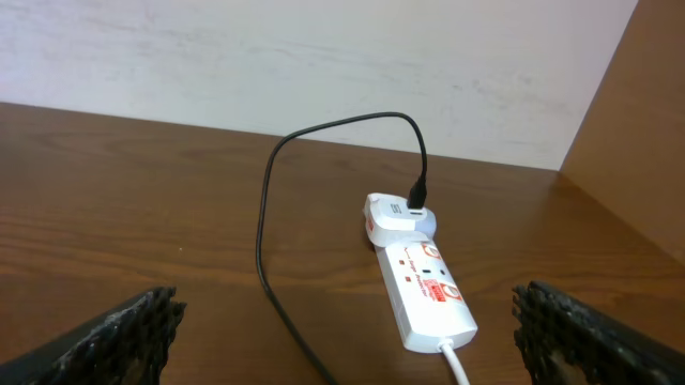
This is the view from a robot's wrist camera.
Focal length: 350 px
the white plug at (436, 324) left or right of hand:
right
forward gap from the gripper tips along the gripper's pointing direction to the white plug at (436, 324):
5 in
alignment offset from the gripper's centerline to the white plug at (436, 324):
right 3 in; down 5 in
